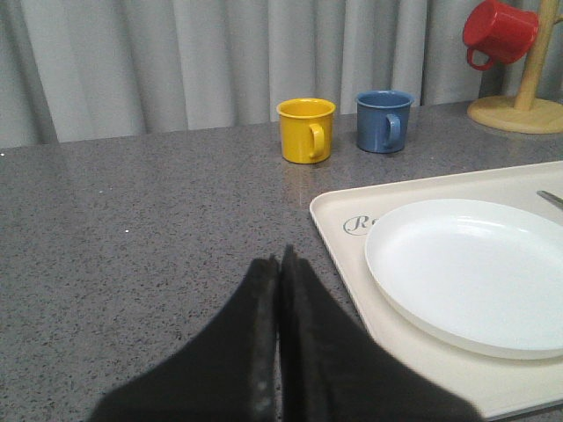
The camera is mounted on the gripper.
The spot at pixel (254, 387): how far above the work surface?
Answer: about 19.0 cm
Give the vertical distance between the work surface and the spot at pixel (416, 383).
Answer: about 18.6 cm
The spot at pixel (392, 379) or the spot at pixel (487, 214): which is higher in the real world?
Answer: the spot at pixel (392, 379)
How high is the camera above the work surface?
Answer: about 24.3 cm
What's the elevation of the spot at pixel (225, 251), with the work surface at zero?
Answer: about 0.0 cm
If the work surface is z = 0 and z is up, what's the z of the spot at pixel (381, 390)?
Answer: about 18.8 cm
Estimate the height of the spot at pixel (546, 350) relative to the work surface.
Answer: about 1.6 cm
